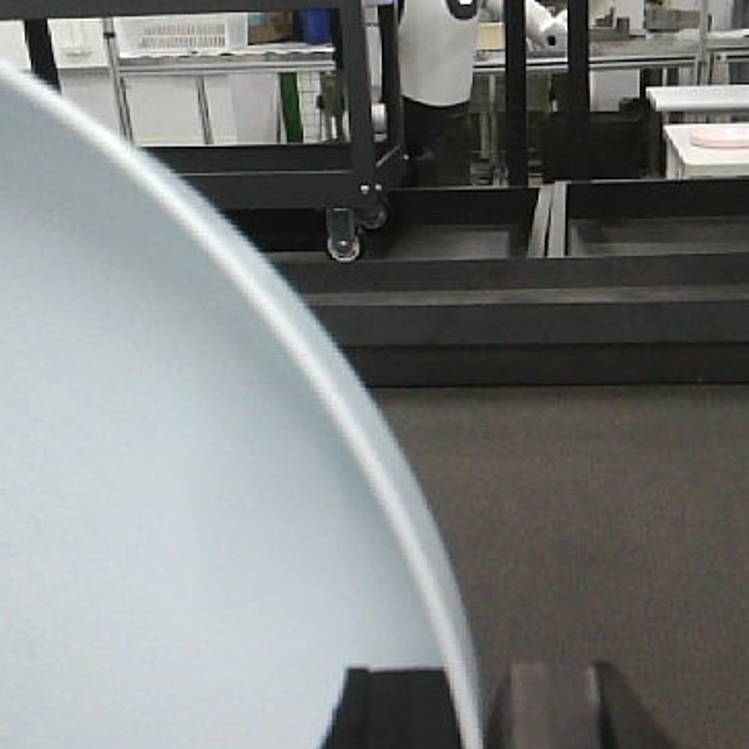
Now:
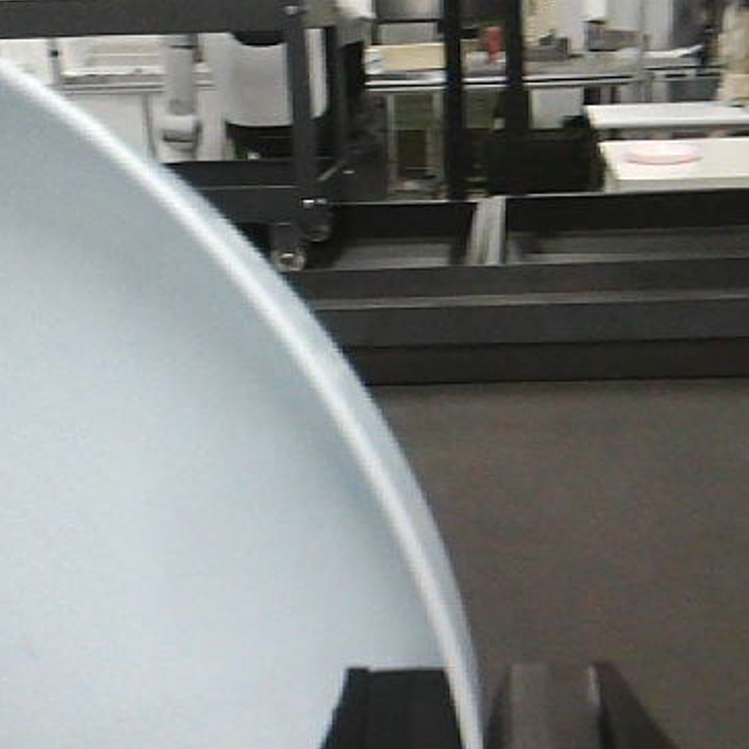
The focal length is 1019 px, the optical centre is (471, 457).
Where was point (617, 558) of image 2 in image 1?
[711, 590]
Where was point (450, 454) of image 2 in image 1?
[520, 466]
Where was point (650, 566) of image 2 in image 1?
out of view
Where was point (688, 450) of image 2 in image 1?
out of view
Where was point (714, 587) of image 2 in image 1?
out of view
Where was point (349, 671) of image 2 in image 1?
on the gripper
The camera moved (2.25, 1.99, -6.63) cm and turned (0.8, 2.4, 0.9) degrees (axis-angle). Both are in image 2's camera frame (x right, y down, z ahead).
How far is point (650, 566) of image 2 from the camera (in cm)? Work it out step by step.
In image 1: out of view, so can't triangulate
Estimated depth ≈ 69.9 cm
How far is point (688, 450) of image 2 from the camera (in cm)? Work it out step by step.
In image 1: out of view, so can't triangulate
Estimated depth ≈ 85.8 cm
